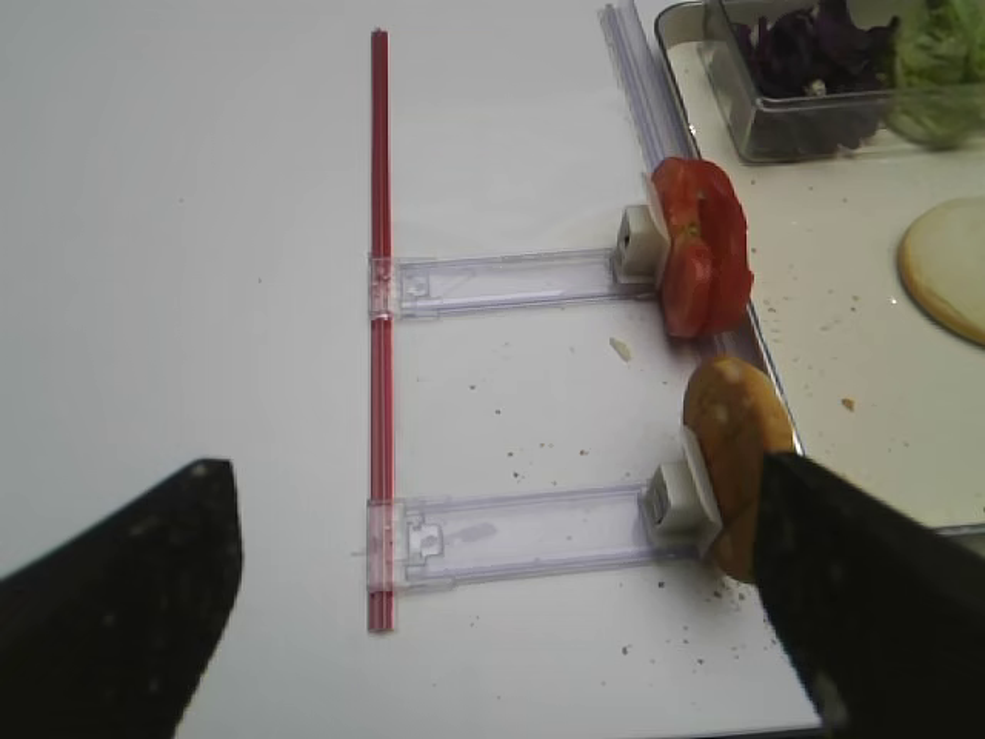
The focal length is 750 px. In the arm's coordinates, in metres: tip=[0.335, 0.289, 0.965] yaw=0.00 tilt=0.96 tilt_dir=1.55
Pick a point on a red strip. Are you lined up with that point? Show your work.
Red strip: at (380, 331)
Spot straight below the gripper: (482, 701)
Offset right in the picture ≈ -0.052 m
Offset up in the picture ≈ 0.174 m
Picture right, in the arm's axes = (cos(yaw), sin(yaw)) = (cos(0.00), sin(0.00)) = (1.000, 0.000)
Picture up, in the arm's axes = (-sin(yaw), cos(yaw)) = (0.000, 1.000)
Move = offset right × picture right + offset up × picture up = -0.052 × (1.000, 0.000) + 0.174 × (0.000, 1.000) = (-0.052, 0.174) m
Target = tip + move = (0.335, 0.289) + (-0.052, 0.174) = (0.283, 0.463) m
Distance to move = √((-0.052)² + 0.174²) = 0.182 m
Lined up (within 0.02 m)? 0.182 ≥ 0.02, so no
